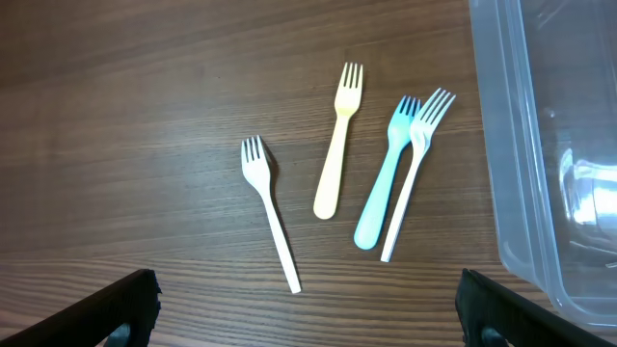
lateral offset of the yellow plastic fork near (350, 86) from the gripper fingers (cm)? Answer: Right 4.3 cm.
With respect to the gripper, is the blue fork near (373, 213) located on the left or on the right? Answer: Right.
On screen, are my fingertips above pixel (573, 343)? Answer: Yes.
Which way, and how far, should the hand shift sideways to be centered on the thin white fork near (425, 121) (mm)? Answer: Right 113 mm.
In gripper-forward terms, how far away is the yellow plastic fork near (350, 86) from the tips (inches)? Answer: About 10.3 in.
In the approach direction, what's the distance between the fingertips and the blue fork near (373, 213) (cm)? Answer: About 18.5 cm.
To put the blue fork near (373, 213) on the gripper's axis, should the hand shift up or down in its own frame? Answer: Down.
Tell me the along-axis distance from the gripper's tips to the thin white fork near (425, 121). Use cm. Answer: About 22.1 cm.
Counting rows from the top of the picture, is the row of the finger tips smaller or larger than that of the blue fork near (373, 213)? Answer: Larger.
